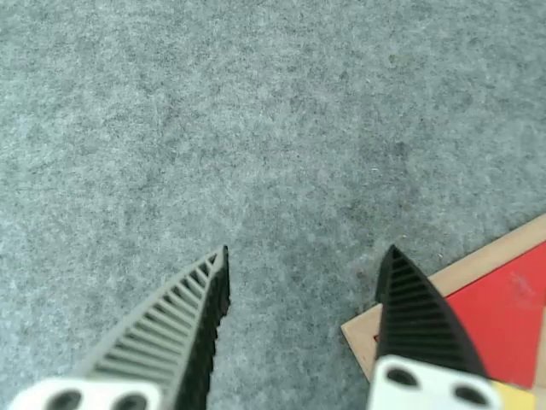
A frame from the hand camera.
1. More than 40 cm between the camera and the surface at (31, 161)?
no
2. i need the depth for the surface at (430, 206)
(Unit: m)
approximately 0.194 m
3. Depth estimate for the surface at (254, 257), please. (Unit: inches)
approximately 7.3 in
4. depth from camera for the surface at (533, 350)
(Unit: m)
approximately 0.169 m
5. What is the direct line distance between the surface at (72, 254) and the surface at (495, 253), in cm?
approximately 20.1 cm
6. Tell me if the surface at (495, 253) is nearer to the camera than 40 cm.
yes
